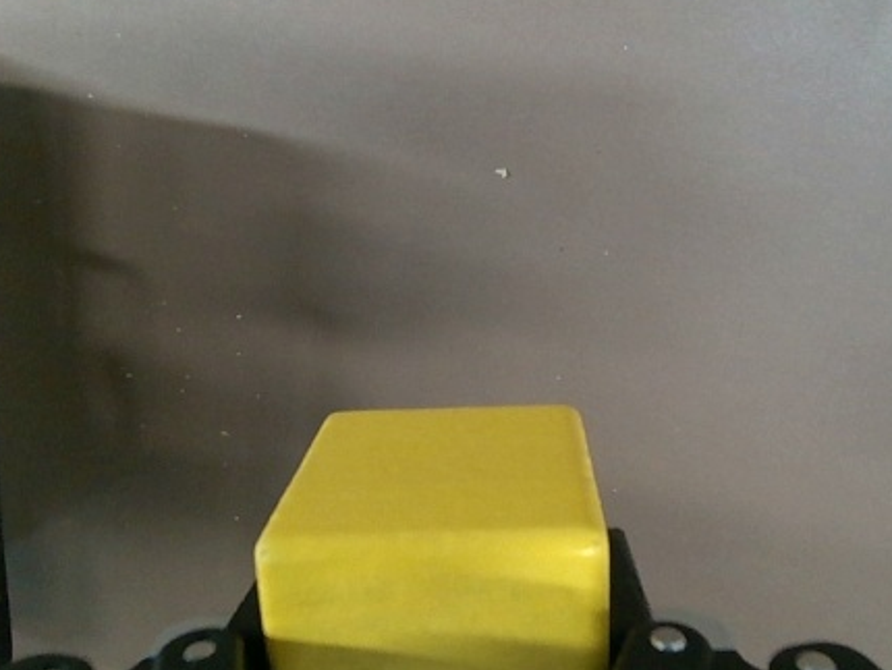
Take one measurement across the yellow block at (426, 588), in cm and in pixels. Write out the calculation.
Actual size ≈ 5.2 cm
Opposite edges: (260, 588), (606, 588)
Size in pixels = 606 − 260 = 346 px
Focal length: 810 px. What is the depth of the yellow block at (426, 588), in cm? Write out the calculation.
Depth = focal length × actual size / size in pixels = 810 × 5.2 / 346 = 12.2 cm
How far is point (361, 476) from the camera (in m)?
0.139
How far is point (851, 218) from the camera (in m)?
0.345
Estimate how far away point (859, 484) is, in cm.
37.4
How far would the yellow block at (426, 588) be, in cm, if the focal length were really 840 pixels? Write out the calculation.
Depth = focal length × actual size / size in pixels = 840 × 5.2 / 346 = 12.6 cm
